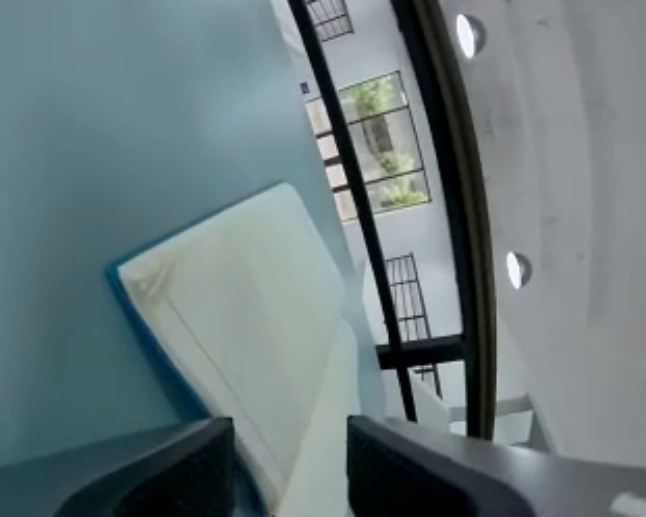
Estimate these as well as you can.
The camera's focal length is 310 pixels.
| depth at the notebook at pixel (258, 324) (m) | 0.17 |
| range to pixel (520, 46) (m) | 3.80 |
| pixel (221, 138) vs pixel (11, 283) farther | pixel (221, 138) |
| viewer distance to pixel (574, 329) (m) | 4.14 |
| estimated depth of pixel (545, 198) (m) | 4.62 |
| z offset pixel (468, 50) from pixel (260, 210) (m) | 2.95 |
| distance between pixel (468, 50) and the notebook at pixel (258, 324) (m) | 4.27 |
